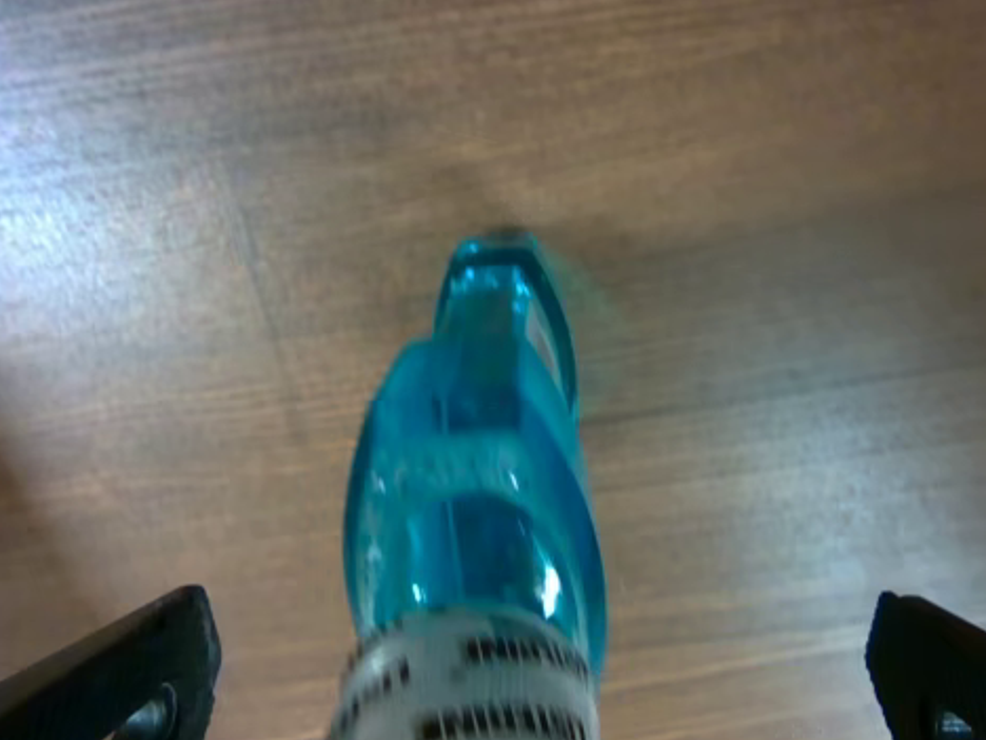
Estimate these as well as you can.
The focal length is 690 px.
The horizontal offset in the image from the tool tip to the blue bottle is 1.1 cm left.
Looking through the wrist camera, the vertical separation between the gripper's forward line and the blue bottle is 1.8 cm up.
